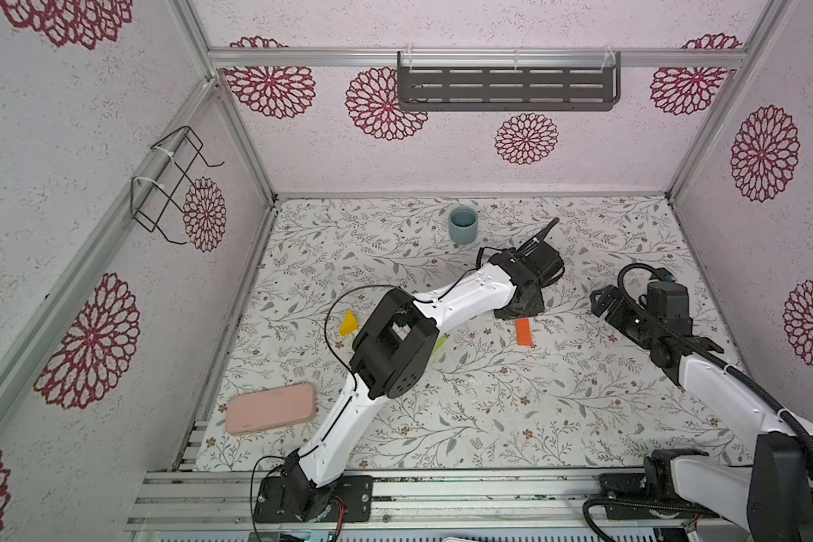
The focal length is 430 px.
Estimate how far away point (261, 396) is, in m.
0.88
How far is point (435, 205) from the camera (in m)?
1.22
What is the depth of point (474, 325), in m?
0.97
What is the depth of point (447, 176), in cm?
124.4
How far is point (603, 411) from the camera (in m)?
0.86
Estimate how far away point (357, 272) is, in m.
1.07
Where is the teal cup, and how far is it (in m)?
(462, 223), 1.111 m
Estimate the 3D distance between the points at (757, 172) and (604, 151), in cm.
35.8
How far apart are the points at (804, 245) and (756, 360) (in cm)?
29.5
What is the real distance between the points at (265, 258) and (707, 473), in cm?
101.8
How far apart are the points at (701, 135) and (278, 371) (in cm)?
117.2
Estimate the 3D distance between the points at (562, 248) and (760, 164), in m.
0.47
